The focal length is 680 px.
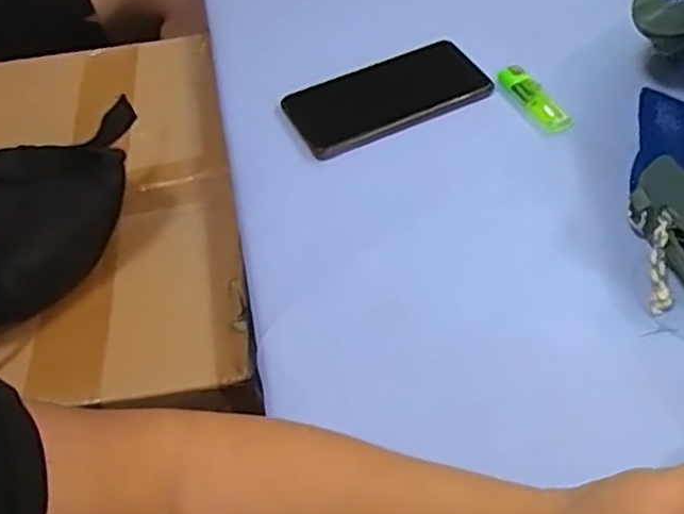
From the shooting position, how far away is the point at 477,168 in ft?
1.606

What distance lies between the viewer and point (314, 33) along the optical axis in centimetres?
90.1

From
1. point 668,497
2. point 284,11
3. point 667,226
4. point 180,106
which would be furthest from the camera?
point 284,11

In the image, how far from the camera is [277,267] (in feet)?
1.545

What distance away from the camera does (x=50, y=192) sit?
19.78 inches

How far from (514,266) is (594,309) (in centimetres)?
5.8

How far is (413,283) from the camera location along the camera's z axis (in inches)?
18.05

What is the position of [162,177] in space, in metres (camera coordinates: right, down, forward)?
(-0.159, -0.071, 0.607)

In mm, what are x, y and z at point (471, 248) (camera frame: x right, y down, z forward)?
(89, -6, 464)

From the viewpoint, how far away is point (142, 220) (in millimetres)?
574

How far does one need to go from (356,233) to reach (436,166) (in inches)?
3.04

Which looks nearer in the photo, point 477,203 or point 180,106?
point 477,203

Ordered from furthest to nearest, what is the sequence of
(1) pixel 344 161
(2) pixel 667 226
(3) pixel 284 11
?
1. (3) pixel 284 11
2. (1) pixel 344 161
3. (2) pixel 667 226

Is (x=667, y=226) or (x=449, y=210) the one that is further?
(x=449, y=210)

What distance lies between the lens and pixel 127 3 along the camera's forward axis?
3.190 feet

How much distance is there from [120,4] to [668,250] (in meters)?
0.829

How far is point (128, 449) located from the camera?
0.337 m

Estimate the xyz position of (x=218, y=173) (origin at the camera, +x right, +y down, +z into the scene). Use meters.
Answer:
(-0.109, -0.073, 0.604)

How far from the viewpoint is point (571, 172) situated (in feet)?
1.679

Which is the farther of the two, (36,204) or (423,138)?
(423,138)

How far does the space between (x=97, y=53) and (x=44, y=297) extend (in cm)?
32.7

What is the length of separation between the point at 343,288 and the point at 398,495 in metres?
0.175

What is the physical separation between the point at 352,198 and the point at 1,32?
733 millimetres
